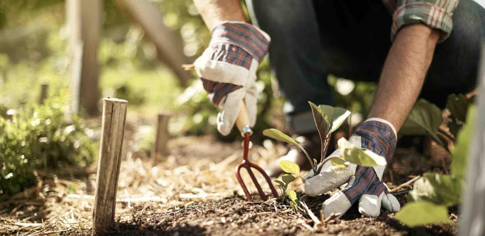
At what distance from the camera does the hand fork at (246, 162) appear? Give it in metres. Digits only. 0.937
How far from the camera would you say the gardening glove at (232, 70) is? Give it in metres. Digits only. 0.935
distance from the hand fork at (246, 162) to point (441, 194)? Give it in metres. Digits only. 0.358
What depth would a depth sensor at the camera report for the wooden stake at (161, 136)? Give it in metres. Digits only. 1.386
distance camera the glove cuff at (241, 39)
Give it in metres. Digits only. 0.958
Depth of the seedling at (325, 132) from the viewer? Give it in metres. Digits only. 0.846
